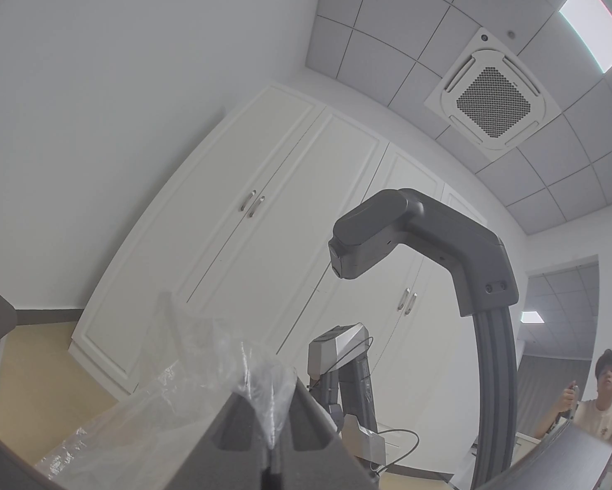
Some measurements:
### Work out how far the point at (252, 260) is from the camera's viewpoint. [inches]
32.2 in

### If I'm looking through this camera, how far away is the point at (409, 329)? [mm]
882 mm

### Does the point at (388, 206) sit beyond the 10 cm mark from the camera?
yes

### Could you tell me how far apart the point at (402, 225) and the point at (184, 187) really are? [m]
0.901 m

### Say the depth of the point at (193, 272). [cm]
75.5 cm

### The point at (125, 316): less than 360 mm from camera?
no

